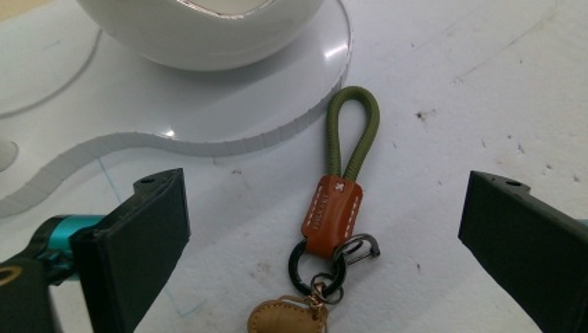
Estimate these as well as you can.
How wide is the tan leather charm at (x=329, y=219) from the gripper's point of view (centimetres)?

2.2

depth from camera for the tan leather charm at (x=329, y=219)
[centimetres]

14.4

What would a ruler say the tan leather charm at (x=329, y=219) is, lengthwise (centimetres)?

3.9

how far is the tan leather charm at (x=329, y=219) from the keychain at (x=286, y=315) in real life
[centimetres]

4.6

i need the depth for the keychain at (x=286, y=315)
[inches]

5.1

